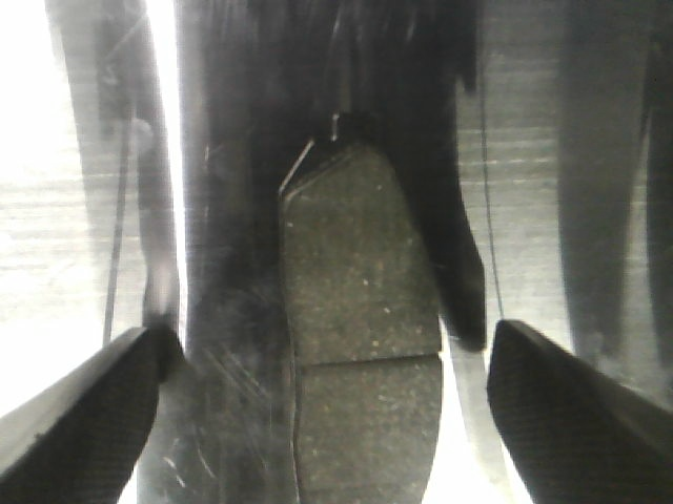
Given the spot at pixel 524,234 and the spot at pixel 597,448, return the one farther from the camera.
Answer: the spot at pixel 524,234
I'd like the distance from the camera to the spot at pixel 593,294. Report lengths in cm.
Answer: around 14.2 centimeters
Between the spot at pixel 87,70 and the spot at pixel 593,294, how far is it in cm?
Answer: around 13.8 centimeters
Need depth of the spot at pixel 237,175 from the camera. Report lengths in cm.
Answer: around 12.2 centimeters
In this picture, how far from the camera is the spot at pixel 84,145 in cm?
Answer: around 12.0 centimeters
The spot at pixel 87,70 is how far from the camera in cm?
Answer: around 11.5 centimeters
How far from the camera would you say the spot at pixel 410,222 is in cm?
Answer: around 12.7 centimeters
